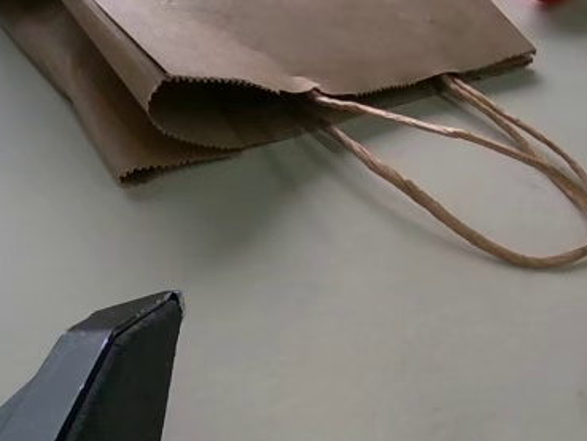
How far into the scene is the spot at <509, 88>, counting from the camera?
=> 10.7 inches
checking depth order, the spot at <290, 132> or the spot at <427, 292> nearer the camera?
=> The spot at <427, 292>
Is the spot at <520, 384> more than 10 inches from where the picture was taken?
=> Nope
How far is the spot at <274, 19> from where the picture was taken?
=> 9.7 inches
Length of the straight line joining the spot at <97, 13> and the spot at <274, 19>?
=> 2.8 inches
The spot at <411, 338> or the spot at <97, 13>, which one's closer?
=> The spot at <411, 338>
